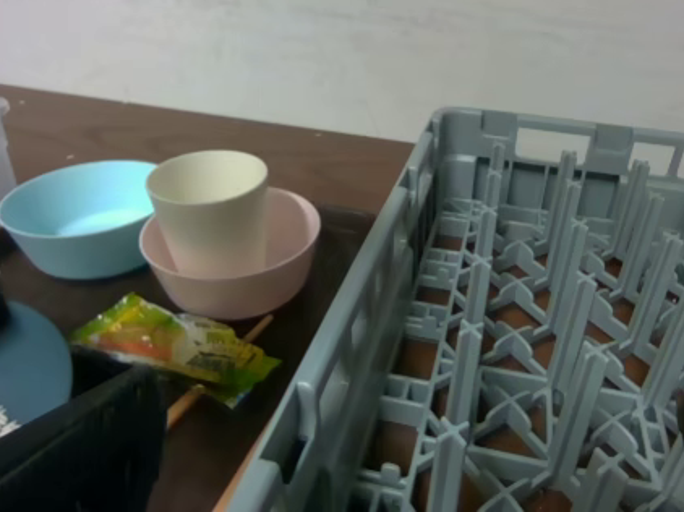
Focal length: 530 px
Measure the gap from the fingertips to the white cup at (208, 185). Roughly is fine.
=> 30 centimeters.
The pale-pink bowl at (240, 295) sits on which side of the fingers, left or right?
=> Left.
Must the end effector translate rightward to align with the light-blue bowl at (73, 214)? (yes/no)
=> no
Tell me how much farther the gripper must advance to line up with the light-blue bowl at (73, 214). Roughly is fine.
=> The light-blue bowl at (73, 214): 32 centimeters.
